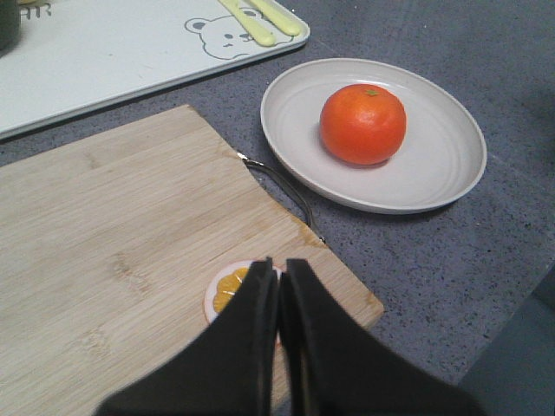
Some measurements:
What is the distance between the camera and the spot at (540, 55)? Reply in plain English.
From where the picture was taken, the spot at (540, 55) is about 55.7 cm away.
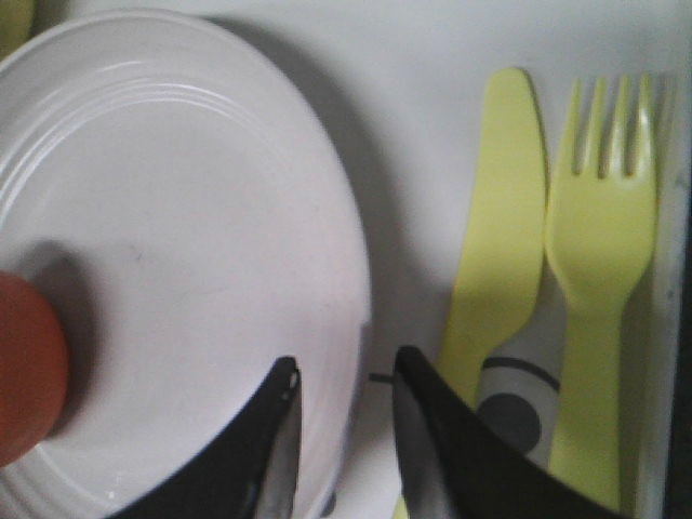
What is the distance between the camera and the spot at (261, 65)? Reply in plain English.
From where the picture was taken, the spot at (261, 65) is about 18.4 cm away.
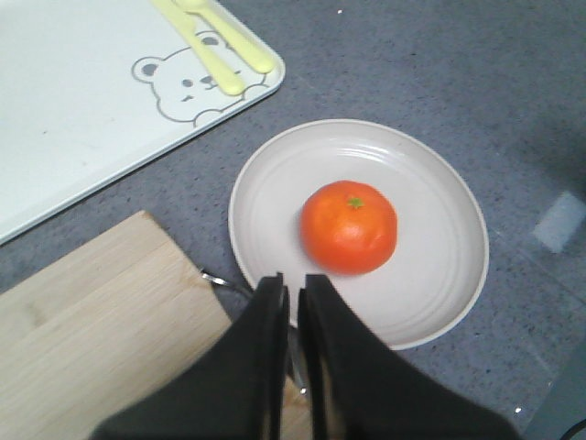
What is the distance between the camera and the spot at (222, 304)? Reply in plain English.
From where the picture was taken, the spot at (222, 304) is about 32.4 cm away.
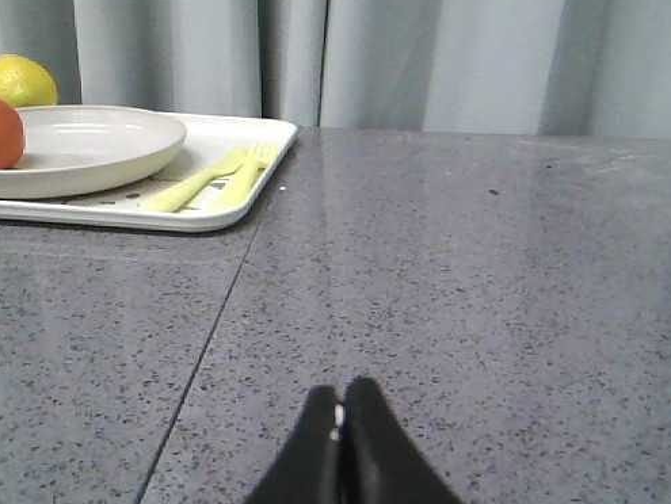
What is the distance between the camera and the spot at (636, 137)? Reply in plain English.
From where the picture was taken, the spot at (636, 137) is about 71.4 cm away.
